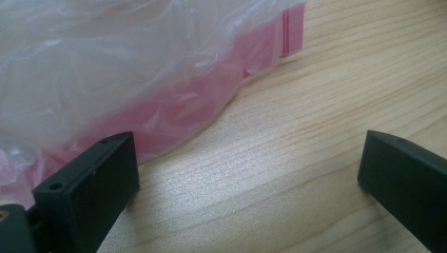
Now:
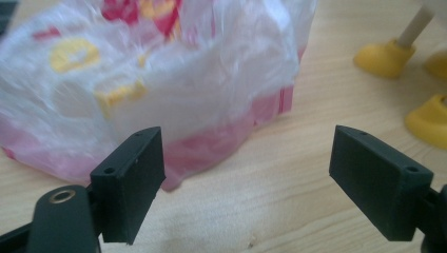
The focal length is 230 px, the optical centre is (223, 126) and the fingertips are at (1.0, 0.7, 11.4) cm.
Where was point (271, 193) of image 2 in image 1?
[280, 178]
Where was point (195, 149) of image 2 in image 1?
[146, 123]
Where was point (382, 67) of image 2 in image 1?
out of view
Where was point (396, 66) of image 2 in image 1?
out of view
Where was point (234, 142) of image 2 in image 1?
[212, 106]
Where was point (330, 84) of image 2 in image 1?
[358, 3]
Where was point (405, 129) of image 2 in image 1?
out of view
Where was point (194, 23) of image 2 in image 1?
out of view
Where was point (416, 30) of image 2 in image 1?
out of view
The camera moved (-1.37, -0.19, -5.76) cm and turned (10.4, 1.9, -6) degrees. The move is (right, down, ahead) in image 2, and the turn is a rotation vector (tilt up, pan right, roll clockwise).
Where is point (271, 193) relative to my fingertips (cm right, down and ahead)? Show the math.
Same point in image 1: (280, 178)
Lens distortion: small
Without the rotation = (280, 178) rotated by (-10.4, -1.9, 6) degrees = (267, 229)
Parallax in y = 229 - 193 = 36 px
Pixels from centre = 229 - 126 = 103 px
Depth = (focal length · move down - pixels from centre · move ahead) / parallax = (230 · (-0.19) - 103 · (-5.76)) / 36 = (-43.7 - (-593.28)) / 36 = 549.58 / 36 = 15.3 cm
Right of the camera = (x - centre x) · depth / focal length = (271 - 223) · 15.3 / 230 = 3.2 cm
Down from the camera = (y - centre y) · depth / focal length = (193 - 126) · 15.3 / 230 = 4.5 cm
Offset = (right, down, depth) - fingertips = (3.2, 4.5, 15.3) - (1.0, 0.7, 11.4) = (2.2, 3.8, 3.9) cm
Between the fingers? no
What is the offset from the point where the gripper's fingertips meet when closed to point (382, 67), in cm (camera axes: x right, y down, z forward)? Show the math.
Same point in image 1: out of view, so can't triangulate
Depth by eye ≈ 22.6 cm
Right of the camera ≈ 15.8 cm
Down from the camera ≈ -5.9 cm
Offset = (right, down, depth) - fingertips = (15.8, -5.9, 22.6) - (1.0, 0.7, 11.4) = (14.8, -6.6, 11.2) cm
Between the fingers? no
